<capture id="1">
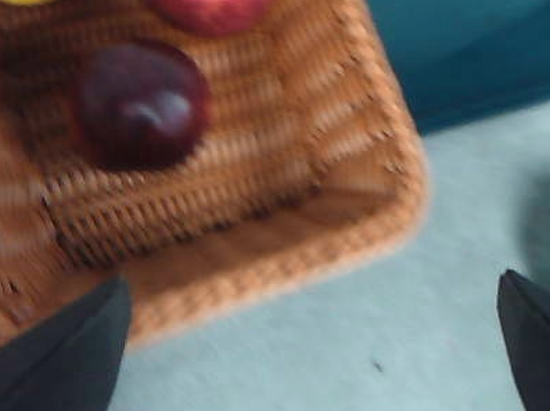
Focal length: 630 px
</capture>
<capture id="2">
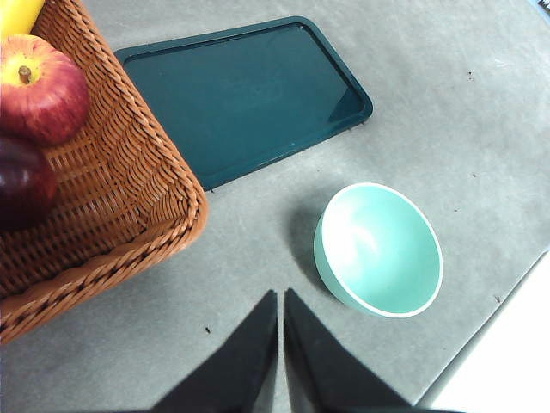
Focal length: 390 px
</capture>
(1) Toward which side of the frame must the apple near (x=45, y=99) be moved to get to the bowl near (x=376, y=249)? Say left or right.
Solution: Right
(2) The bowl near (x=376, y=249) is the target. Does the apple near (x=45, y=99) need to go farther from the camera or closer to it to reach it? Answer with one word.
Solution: Farther
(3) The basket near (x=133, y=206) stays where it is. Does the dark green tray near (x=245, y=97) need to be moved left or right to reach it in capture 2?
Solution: Left
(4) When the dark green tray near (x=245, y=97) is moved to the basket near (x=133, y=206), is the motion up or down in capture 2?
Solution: Down
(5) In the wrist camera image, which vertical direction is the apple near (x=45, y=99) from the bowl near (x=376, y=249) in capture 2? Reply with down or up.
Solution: Up
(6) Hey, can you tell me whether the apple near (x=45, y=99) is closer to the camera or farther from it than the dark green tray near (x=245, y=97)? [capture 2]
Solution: Closer
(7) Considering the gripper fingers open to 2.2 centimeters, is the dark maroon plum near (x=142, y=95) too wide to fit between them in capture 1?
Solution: Yes
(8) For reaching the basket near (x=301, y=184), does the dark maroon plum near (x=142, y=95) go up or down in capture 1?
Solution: Down
